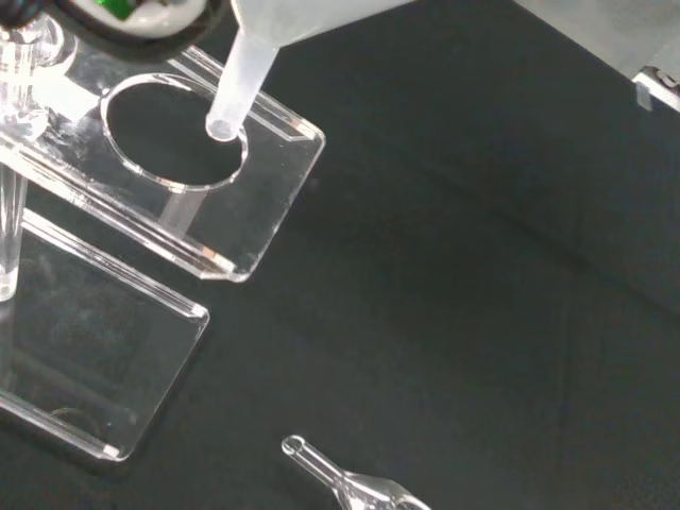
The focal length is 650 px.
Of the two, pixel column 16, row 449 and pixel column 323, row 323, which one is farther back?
pixel column 323, row 323

